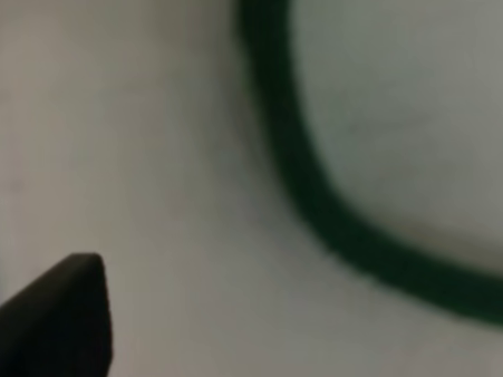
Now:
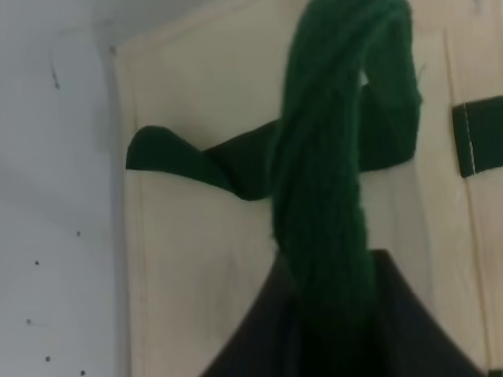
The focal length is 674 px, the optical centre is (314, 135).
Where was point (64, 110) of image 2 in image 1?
out of view
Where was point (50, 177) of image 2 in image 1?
out of view
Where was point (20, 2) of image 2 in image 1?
out of view
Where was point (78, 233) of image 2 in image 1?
out of view
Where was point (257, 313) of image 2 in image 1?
on the gripper
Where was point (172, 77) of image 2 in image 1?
out of view
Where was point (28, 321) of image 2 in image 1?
out of view
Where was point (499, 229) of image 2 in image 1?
out of view
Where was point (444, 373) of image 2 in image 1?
on the gripper
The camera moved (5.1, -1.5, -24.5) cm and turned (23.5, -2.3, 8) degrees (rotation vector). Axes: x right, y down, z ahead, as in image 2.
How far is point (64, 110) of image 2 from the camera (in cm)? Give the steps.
Match in image 1: out of view, so can't triangulate
Depth ≈ 45.6 cm
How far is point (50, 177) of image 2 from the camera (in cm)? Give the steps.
Match in image 1: out of view, so can't triangulate
Depth ≈ 45.0 cm
